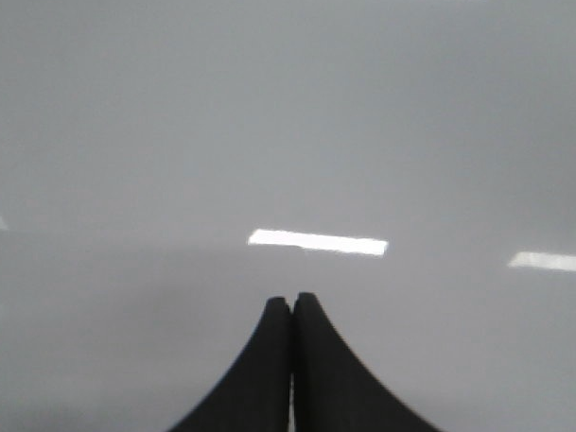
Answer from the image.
**Question:** Can you tell how far the point at <304, 117> is from the camera, in m?
**Answer:** 0.207

**Question:** Depth estimate for the point at <565, 395>, please. (in m)
**Answer:** 0.198

**Question:** Give the depth of the point at <571, 72> relative to the camera. (in m)
**Answer:** 0.207

**Question:** Depth reading at the point at <287, 9>, in m?
**Answer:** 0.211

